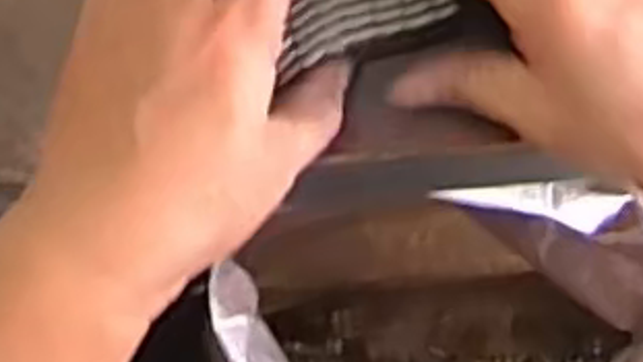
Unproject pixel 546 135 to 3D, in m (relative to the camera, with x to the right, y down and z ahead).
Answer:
(0.068, -0.014, 0.358)

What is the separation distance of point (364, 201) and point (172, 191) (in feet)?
2.121

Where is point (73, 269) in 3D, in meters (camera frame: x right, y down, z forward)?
(-0.067, 0.024, 0.331)

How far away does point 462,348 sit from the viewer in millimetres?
1124

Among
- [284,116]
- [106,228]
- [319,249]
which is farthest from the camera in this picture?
[319,249]

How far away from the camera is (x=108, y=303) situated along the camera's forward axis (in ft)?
1.099

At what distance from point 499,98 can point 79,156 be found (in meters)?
0.129

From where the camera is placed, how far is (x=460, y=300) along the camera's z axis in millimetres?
1122

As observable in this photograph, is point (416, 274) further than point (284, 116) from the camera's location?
Yes

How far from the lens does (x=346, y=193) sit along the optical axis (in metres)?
0.978

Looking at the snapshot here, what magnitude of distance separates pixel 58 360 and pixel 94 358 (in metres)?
0.011

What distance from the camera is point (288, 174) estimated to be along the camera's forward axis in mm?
368

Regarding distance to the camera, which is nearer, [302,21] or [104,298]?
[104,298]

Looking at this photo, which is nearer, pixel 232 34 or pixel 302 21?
pixel 232 34

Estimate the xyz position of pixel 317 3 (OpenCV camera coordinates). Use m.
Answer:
(-0.001, -0.057, 0.388)

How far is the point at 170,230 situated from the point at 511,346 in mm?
833

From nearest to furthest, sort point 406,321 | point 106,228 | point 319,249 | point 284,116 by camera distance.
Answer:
point 106,228 < point 284,116 < point 319,249 < point 406,321

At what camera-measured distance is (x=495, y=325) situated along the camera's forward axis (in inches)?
44.39

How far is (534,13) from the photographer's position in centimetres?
34.2

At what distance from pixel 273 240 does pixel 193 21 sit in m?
0.650

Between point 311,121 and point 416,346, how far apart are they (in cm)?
76.9

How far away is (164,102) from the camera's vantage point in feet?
1.096

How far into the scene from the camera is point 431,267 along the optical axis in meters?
0.996
